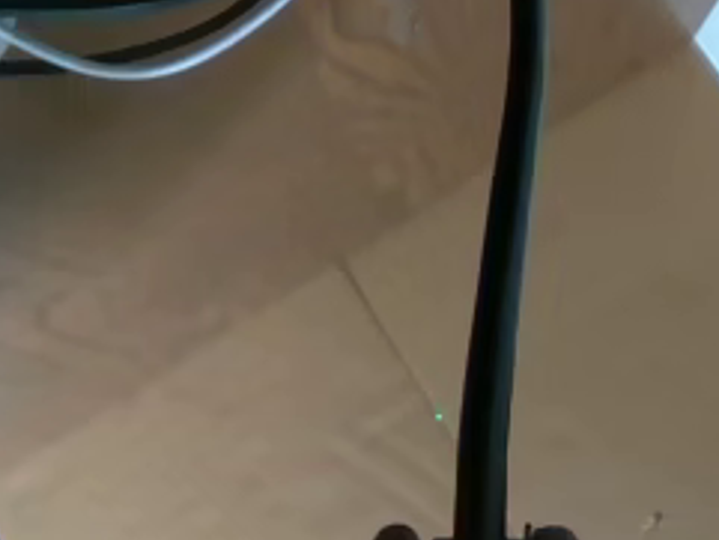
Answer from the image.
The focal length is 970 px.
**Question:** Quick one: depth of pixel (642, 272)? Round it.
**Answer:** I'd say 35 in.

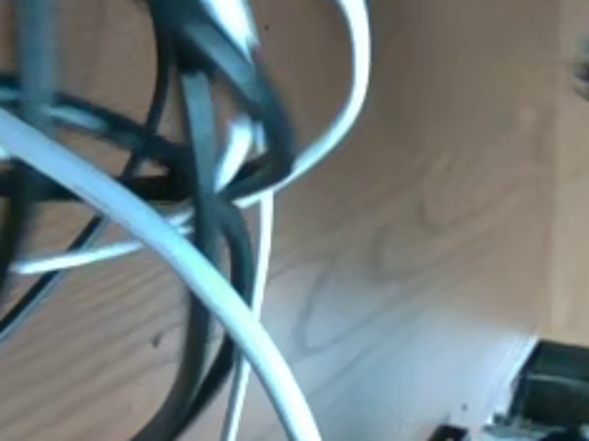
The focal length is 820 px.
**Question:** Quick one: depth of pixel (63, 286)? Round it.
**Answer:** I'd say 11 in.

